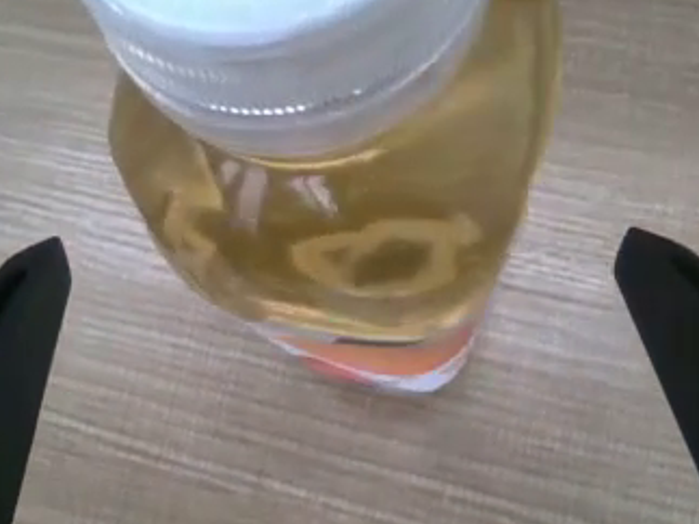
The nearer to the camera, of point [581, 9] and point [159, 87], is point [159, 87].
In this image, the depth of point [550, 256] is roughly 226 mm.
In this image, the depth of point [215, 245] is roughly 87 mm.
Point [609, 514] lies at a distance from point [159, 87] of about 186 mm.
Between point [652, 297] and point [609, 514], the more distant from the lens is point [609, 514].
